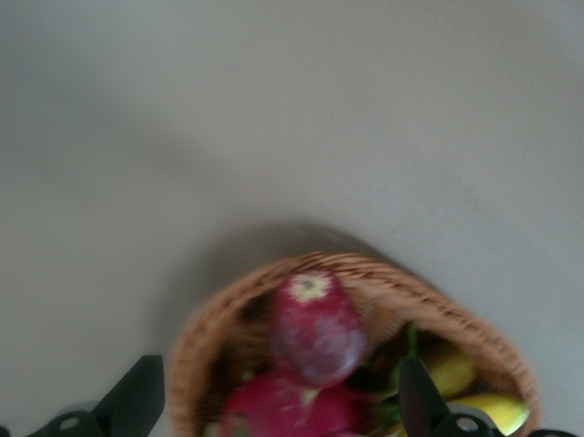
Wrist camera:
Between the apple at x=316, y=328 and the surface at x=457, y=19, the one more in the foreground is the apple at x=316, y=328.
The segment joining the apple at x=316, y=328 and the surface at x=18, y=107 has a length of eleven inches.
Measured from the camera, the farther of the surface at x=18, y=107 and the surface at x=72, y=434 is the surface at x=18, y=107.
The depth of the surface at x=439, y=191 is fourteen inches.
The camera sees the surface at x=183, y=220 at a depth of thirteen inches.
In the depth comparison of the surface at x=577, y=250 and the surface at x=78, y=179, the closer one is the surface at x=78, y=179.
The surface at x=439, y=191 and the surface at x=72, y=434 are thirteen inches apart.
